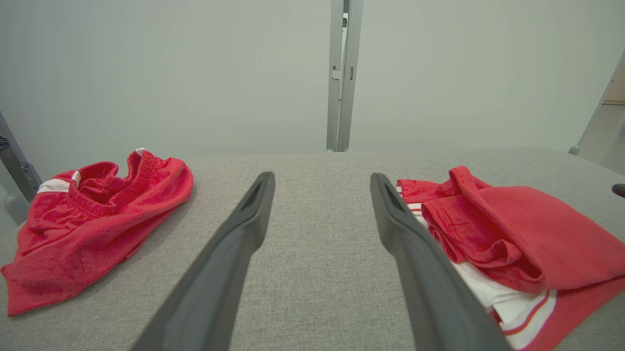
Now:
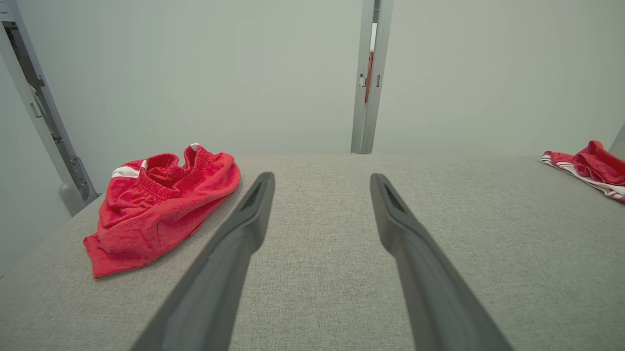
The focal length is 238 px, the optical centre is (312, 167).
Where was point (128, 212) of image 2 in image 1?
[50, 235]
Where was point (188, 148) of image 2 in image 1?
[133, 153]
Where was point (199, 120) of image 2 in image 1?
[161, 119]
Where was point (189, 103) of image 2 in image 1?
[149, 100]
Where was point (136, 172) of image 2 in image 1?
[67, 186]
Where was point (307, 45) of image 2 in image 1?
[274, 35]
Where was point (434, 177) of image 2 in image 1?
[407, 175]
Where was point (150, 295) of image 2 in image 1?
[72, 335]
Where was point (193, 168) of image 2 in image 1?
[135, 177]
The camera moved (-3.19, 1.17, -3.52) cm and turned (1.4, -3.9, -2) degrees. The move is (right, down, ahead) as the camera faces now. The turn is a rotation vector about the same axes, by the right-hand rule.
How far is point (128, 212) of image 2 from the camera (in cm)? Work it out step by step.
In image 1: (50, 235)
Lens distortion: too large to triangulate
Estimated depth ≈ 26.7 cm
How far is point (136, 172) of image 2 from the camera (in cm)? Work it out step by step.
In image 1: (67, 186)
Lens distortion: too large to triangulate
Estimated depth ≈ 33.6 cm
